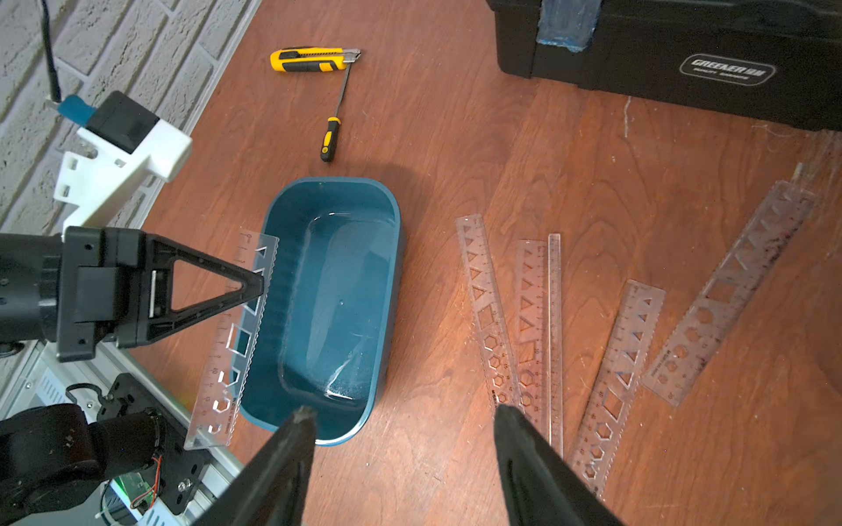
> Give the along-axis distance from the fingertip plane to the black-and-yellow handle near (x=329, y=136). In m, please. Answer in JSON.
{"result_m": 0.363}
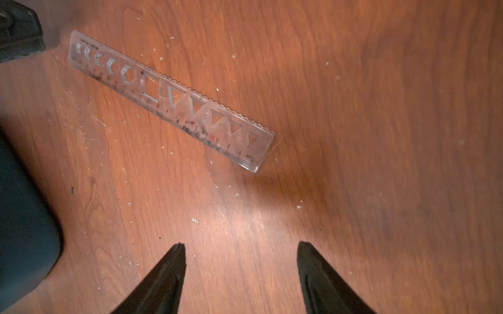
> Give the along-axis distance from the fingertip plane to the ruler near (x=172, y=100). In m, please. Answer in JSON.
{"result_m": 0.079}
